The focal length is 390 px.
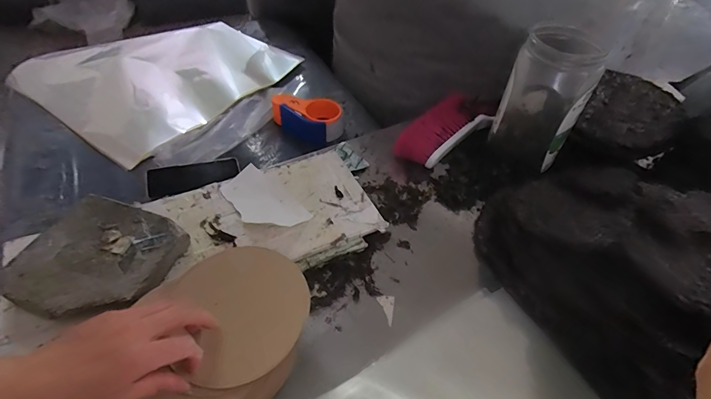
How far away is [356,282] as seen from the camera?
506 mm

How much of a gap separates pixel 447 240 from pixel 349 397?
26.3cm

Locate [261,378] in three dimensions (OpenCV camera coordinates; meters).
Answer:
(-0.088, 0.168, 0.362)

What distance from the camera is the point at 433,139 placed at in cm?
65.8

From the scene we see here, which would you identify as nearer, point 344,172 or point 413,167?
point 344,172

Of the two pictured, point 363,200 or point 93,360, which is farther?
point 363,200

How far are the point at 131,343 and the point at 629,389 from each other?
464mm

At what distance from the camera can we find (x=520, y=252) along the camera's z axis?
51.1 centimetres

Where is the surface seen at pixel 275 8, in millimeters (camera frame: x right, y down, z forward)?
(-238, -572, 1159)

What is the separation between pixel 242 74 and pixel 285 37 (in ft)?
0.554

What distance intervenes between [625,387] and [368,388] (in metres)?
0.260

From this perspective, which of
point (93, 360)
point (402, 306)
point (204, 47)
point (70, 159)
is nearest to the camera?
point (93, 360)

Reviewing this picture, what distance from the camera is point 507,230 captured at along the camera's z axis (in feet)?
1.711

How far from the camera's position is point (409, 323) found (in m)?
0.484

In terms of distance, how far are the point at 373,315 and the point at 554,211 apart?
264 mm

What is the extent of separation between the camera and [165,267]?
46.1cm

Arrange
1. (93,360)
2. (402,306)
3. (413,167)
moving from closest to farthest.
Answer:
(93,360)
(402,306)
(413,167)

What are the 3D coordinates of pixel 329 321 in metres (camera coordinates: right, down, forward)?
(-0.032, 0.147, 0.469)

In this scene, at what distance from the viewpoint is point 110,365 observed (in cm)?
28.9

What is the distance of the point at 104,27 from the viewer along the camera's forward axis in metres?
2.156

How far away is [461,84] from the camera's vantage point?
30.91 inches

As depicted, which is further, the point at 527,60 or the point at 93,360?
the point at 527,60

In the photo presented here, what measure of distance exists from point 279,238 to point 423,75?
1.708ft
